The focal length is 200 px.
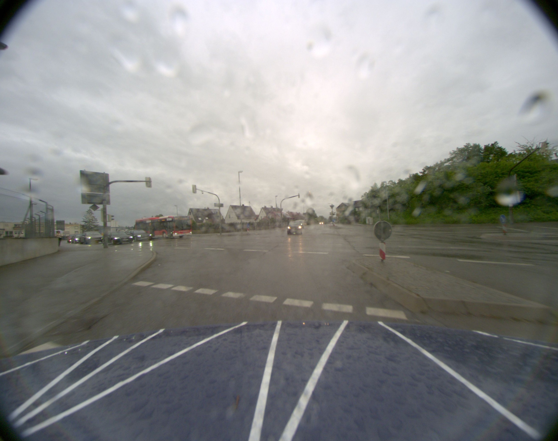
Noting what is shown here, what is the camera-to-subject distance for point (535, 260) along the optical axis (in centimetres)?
685

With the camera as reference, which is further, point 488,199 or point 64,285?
point 488,199

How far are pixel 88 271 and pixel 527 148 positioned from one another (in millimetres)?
52797

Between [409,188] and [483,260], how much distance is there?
34.8 meters

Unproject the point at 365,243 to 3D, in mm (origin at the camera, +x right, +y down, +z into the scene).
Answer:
(5451, 1326, 12510)

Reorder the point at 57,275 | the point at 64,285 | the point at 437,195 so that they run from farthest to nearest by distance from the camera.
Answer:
1. the point at 437,195
2. the point at 57,275
3. the point at 64,285

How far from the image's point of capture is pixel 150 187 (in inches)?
766

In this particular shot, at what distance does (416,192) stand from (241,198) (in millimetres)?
31157

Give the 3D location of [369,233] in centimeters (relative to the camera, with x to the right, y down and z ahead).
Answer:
(881, 110, 1924)

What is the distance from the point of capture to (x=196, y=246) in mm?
14842

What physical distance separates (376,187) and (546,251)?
3947 cm

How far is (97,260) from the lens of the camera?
362 inches

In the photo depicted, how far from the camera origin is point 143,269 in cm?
706

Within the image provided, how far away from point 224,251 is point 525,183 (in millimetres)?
36721

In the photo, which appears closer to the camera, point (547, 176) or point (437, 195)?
point (547, 176)

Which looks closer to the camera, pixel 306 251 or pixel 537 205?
pixel 306 251

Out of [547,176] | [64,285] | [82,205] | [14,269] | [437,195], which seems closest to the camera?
[64,285]

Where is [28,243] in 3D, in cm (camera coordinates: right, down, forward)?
(-1150, 95, 897)

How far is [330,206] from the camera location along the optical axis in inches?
1408

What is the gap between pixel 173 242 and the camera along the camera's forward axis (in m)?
20.3

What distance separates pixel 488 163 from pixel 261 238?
114 feet

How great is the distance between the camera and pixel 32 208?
9572 millimetres

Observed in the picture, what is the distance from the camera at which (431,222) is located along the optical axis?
2886 centimetres
